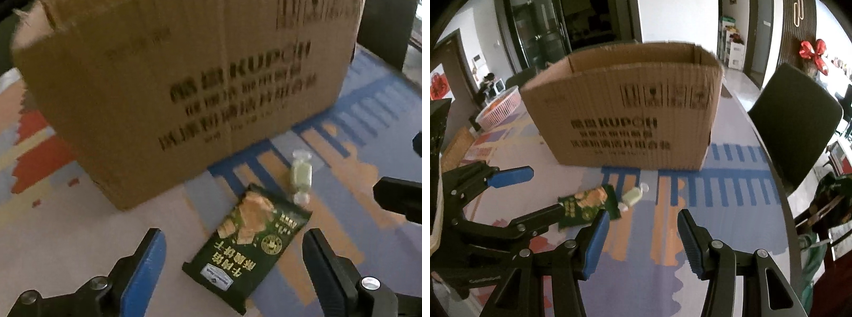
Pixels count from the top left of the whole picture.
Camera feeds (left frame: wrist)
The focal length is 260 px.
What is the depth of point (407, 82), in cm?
27.8
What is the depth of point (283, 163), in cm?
21.6
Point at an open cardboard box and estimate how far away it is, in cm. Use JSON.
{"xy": [195, 57], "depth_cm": 12.5}
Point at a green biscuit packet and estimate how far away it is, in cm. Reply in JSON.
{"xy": [248, 255], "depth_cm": 16.2}
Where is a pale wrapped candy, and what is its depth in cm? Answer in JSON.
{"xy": [299, 177], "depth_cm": 19.3}
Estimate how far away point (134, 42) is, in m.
0.101
